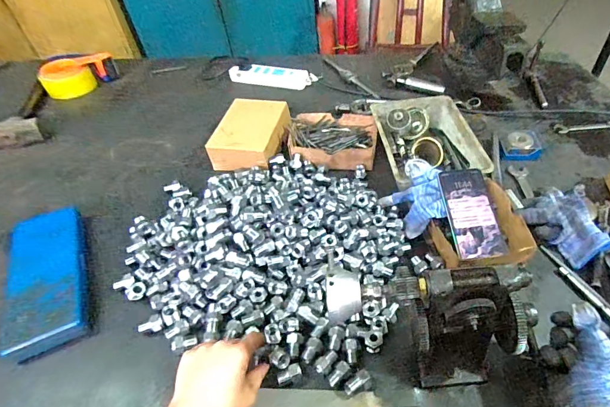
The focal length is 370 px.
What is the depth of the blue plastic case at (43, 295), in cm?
53.1
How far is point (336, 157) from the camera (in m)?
0.730
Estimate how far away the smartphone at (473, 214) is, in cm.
57.9
